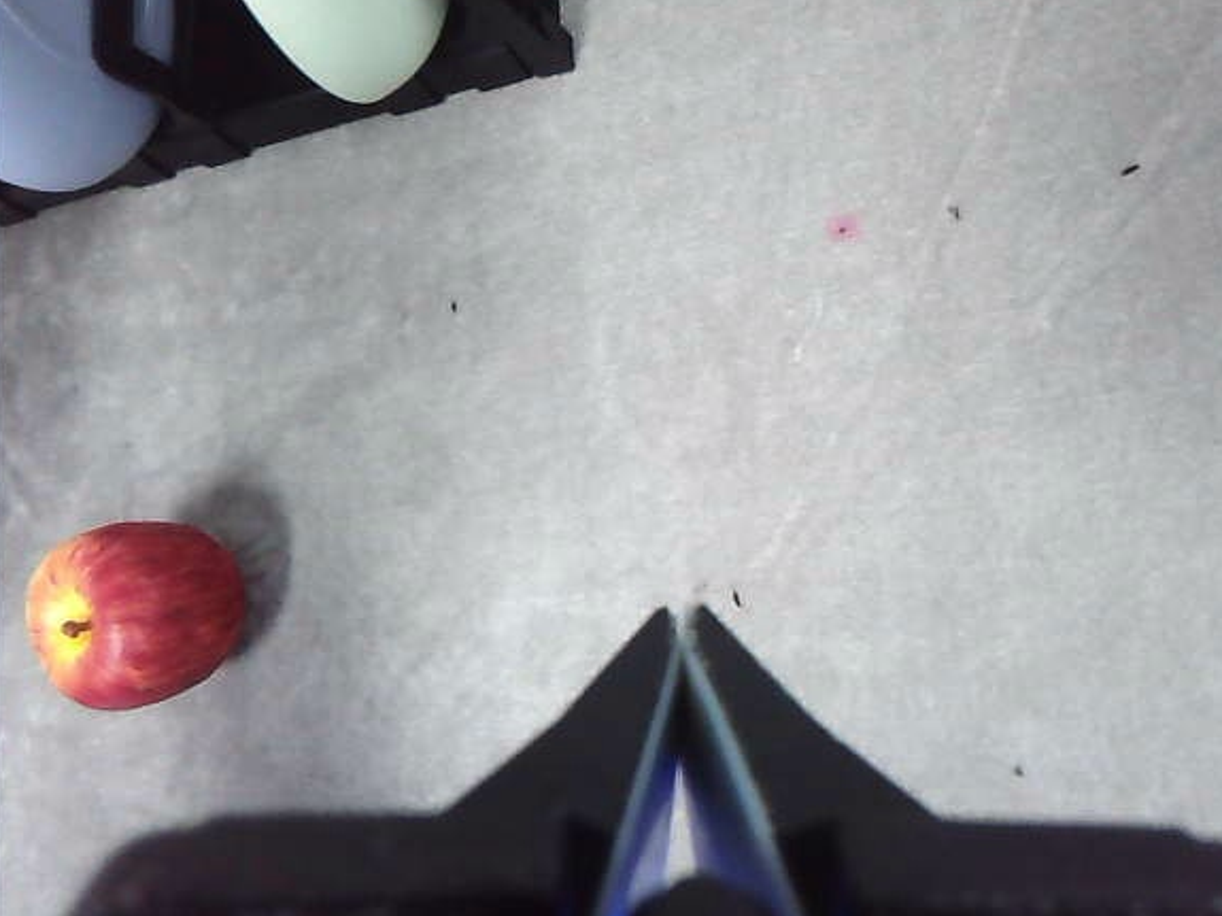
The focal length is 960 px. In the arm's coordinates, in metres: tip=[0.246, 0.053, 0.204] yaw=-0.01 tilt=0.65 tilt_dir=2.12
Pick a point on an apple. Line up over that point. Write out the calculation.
Apple: at (132, 602)
Spot straight below the gripper: (902, 617)
Gap right in the image ≈ -0.273 m
Gap up in the image ≈ 0.001 m
Image right, in the arm's axes = (cos(yaw), sin(yaw)) = (cos(-0.01), sin(-0.01)) = (1.000, -0.010)
Image up, in the arm's axes = (-sin(yaw), cos(yaw)) = (0.010, 1.000)
Move = gap right × image right + gap up × image up = -0.273 × (1.000, -0.010) + 0.001 × (0.010, 1.000) = (-0.273, 0.004) m
Target = tip + move = (0.246, 0.053) + (-0.273, 0.004) = (-0.027, 0.057) m
Length of the move = √((-0.273)² + 0.004²) = 0.273 m
Lined up before the move (within 0.02 m)? 0.273 ≥ 0.02, so no
